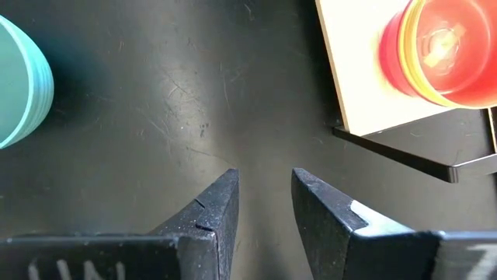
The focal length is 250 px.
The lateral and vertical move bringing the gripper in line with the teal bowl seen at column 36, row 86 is 21.1 cm left and 2.0 cm up.
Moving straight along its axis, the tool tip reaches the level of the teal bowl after 14.4 cm.
